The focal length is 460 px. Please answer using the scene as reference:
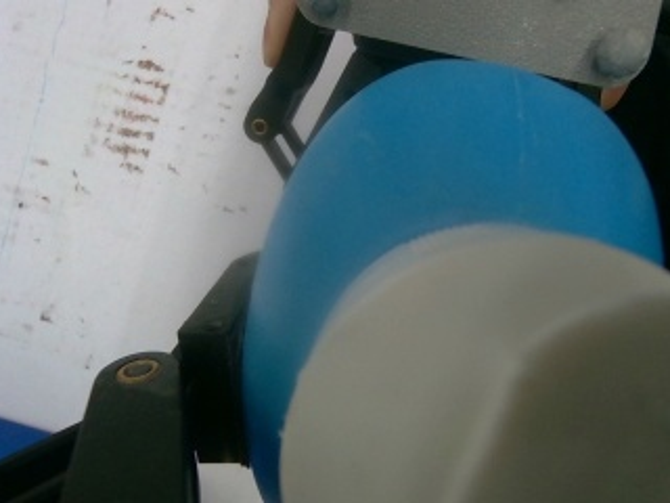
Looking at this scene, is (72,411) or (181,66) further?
(72,411)

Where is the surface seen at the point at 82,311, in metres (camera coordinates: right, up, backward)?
(-0.170, -0.040, -0.315)

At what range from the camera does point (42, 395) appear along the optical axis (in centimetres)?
32.1

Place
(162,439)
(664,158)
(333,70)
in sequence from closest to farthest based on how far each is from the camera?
(162,439) < (333,70) < (664,158)

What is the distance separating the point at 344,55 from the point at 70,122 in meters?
0.185

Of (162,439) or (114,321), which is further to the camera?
(114,321)

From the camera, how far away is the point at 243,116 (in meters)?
0.300

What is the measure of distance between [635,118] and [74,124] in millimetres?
417

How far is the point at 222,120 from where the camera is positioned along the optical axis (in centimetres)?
30.1

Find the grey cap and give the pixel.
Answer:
[547, 378]

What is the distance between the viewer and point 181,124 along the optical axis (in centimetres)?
30.3

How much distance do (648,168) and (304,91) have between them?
1.099ft

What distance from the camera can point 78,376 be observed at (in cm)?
31.9

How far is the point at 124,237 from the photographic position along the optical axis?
0.310 metres

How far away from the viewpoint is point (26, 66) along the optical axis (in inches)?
12.00

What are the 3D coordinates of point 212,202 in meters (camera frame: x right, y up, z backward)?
(-0.080, 0.032, -0.305)

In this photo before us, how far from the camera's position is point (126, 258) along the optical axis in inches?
12.25

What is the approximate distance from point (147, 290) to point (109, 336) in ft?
0.136
